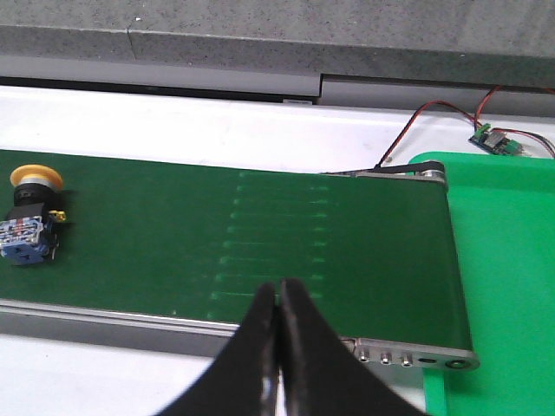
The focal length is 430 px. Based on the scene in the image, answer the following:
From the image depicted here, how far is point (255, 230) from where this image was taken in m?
0.346

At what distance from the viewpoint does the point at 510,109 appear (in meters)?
0.532

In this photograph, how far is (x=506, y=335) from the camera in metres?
0.349

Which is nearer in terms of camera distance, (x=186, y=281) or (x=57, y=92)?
(x=186, y=281)

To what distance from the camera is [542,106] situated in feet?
1.721

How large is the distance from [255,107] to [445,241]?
1.006ft

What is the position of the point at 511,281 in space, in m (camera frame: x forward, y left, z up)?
(0.381, -0.209, -0.074)

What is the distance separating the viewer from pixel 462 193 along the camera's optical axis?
1.479 feet

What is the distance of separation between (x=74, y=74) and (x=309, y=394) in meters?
0.603

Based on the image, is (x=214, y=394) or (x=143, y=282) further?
(x=143, y=282)

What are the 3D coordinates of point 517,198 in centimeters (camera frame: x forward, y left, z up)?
(44.4, -25.0, -0.1)

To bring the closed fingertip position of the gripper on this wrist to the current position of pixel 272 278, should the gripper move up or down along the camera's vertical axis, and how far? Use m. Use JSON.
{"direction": "down", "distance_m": 0.028}

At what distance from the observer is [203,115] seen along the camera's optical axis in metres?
0.540

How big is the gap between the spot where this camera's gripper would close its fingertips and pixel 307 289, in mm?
199

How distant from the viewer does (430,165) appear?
38.5 cm

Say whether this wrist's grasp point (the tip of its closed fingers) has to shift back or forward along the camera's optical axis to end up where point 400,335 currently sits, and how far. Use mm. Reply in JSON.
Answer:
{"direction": "forward", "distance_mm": 170}

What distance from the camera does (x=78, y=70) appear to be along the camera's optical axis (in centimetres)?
56.2

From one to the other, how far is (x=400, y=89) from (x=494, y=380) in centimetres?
33.9

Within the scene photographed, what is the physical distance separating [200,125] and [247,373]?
1.579ft

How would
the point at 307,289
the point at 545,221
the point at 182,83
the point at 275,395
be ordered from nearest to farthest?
the point at 275,395
the point at 307,289
the point at 545,221
the point at 182,83

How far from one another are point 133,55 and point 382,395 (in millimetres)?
525

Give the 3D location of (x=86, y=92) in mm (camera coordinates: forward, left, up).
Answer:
(572, 250, 140)

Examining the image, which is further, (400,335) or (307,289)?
(307,289)

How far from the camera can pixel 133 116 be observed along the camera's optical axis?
0.540 meters

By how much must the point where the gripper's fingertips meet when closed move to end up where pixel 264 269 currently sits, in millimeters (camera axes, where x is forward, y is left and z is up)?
(206, 11, -23)

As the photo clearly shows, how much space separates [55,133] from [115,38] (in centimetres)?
13.6

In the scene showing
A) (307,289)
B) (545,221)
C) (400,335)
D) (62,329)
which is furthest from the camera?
(545,221)
